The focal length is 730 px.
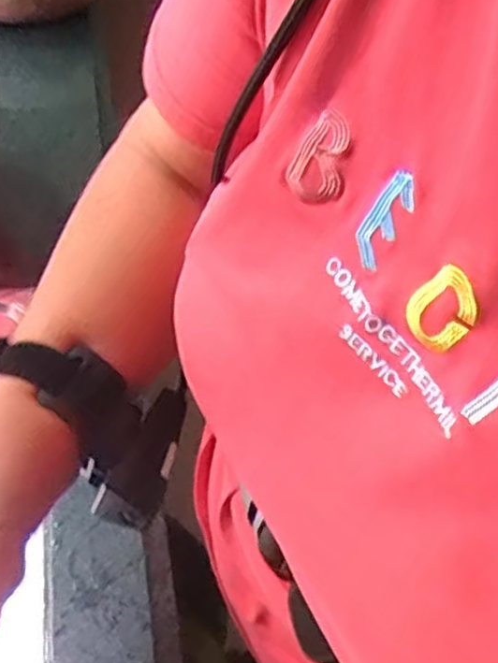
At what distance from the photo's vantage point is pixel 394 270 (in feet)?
0.71

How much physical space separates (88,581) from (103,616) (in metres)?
0.03

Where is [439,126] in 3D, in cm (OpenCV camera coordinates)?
(5.1, -5.5, 19.5)

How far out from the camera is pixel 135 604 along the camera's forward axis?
0.46m

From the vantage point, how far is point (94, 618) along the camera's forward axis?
0.45m

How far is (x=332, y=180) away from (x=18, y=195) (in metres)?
0.57

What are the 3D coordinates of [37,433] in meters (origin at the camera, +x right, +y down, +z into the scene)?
(-0.094, 0.046, 0.323)

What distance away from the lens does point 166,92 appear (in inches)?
13.28

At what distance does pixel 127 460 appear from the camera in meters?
0.35

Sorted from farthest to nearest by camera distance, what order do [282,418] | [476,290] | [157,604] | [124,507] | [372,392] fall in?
[157,604] → [124,507] → [282,418] → [372,392] → [476,290]

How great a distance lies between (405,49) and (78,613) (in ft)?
1.27

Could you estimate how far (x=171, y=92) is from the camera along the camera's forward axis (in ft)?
1.10

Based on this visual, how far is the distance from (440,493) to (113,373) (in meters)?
0.18

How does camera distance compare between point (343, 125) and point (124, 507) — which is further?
point (124, 507)

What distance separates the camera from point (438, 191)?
197mm

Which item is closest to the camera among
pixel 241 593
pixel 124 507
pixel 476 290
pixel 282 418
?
pixel 476 290

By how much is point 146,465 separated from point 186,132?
0.527 ft

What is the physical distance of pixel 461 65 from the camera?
7.30 inches

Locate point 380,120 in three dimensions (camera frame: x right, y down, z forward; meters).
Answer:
(0.038, -0.061, 0.211)

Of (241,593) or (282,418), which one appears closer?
(282,418)

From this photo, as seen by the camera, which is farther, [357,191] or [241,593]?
[241,593]

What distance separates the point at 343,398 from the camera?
244 millimetres

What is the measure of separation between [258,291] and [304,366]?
0.03m
